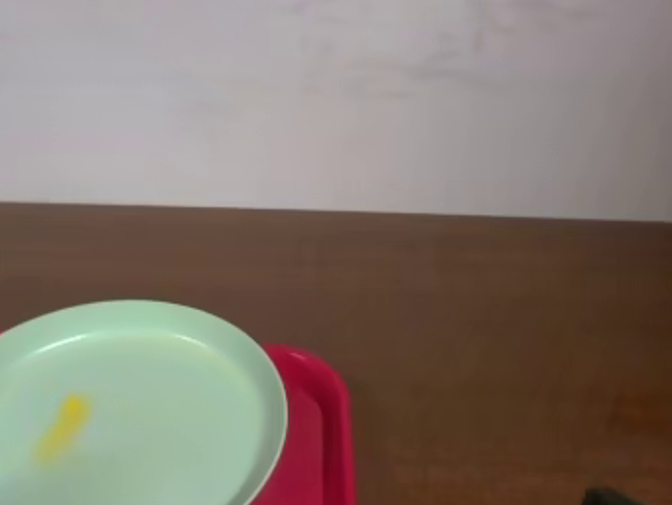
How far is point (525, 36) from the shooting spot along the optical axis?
57.5 cm

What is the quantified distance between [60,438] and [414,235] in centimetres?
36.9

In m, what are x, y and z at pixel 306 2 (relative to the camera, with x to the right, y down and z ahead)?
(-0.027, -0.210, 0.550)

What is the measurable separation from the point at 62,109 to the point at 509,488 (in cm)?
49.0

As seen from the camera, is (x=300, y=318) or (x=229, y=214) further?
(x=229, y=214)

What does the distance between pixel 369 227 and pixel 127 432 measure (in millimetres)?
333

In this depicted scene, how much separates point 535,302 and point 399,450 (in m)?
0.203

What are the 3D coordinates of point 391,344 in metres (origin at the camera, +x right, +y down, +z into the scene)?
(0.036, 0.062, 0.434)

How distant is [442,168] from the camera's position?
0.622 m

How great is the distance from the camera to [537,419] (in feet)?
1.240

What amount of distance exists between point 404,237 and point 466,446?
0.871 feet

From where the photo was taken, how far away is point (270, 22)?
55.5cm

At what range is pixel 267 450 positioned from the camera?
31.3 cm

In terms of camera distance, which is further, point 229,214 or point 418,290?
point 229,214

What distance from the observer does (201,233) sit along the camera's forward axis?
1.858ft

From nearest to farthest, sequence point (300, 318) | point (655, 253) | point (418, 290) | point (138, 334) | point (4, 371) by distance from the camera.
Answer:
point (4, 371)
point (138, 334)
point (300, 318)
point (418, 290)
point (655, 253)

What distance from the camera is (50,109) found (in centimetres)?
57.3

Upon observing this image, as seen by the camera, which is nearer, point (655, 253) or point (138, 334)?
point (138, 334)

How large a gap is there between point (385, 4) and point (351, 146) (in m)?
0.125

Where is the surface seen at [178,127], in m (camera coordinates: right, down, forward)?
(-0.148, -0.116, 0.589)

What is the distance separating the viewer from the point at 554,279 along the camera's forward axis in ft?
1.762

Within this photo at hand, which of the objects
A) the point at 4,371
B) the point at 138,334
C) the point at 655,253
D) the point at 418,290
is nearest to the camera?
the point at 4,371

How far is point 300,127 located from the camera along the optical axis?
0.596 meters
